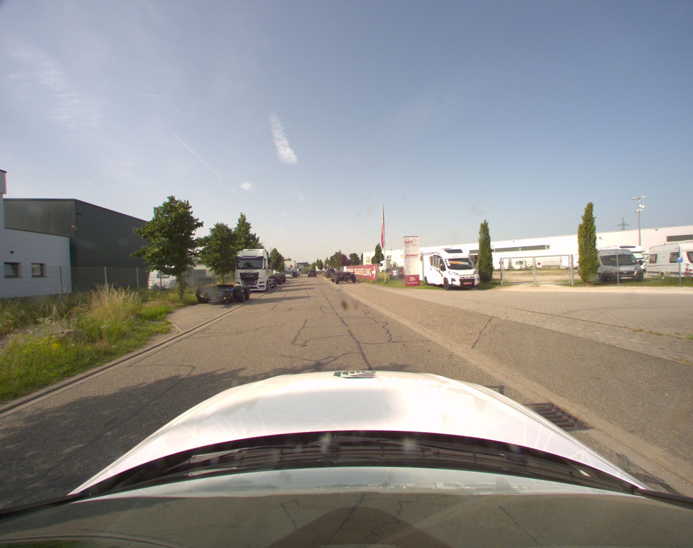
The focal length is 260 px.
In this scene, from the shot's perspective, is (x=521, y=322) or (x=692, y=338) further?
(x=521, y=322)

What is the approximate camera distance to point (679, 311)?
23.2 ft

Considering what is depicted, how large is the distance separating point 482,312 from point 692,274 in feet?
57.7

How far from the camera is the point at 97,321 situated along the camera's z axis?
633 centimetres

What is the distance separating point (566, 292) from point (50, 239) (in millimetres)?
36920

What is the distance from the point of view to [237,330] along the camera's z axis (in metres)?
7.35

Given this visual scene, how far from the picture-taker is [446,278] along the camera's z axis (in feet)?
56.3

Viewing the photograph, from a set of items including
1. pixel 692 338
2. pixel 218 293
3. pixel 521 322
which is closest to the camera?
pixel 692 338

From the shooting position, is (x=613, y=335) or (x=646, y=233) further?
(x=646, y=233)

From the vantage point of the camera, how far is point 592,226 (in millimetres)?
16495

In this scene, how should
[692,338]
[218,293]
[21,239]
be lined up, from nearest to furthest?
[692,338] < [218,293] < [21,239]

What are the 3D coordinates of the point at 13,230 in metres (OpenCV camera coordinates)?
(-24.55, -3.02, 18.84)

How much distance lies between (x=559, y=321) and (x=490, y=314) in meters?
1.75

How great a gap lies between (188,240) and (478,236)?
66.2 ft

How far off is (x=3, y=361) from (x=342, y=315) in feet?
24.6

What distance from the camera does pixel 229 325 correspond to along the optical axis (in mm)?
8362

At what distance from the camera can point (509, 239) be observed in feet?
239

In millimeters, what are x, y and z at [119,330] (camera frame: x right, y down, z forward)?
(-5871, 1436, 6553)

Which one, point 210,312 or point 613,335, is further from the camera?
point 210,312

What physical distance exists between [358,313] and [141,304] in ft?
26.2

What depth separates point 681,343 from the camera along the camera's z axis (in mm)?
4420

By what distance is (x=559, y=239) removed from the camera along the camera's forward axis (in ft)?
218

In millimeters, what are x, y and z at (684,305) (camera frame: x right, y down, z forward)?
(10150, 987, 7900)
